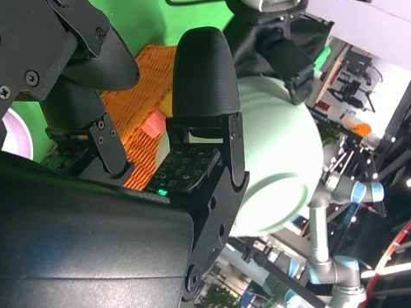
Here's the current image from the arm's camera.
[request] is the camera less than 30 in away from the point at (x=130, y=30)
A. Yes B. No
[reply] A
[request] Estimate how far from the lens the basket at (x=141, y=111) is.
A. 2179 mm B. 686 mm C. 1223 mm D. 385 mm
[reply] D
